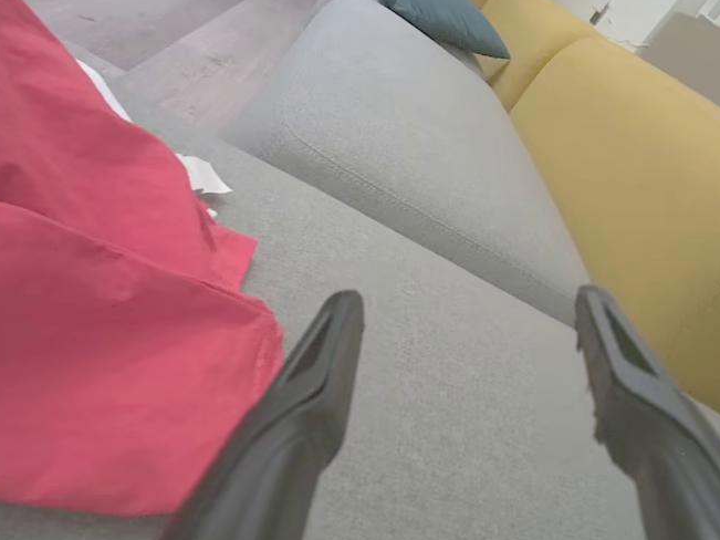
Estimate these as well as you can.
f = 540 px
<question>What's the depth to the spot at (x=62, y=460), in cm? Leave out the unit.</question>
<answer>19.5</answer>
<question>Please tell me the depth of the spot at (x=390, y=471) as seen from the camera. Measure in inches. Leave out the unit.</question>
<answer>10.8</answer>
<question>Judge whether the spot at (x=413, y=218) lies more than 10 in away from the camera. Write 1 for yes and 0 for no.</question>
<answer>1</answer>
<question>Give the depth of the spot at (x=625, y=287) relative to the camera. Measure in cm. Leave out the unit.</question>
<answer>78.9</answer>
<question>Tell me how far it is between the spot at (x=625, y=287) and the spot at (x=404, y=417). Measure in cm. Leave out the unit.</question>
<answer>62.3</answer>
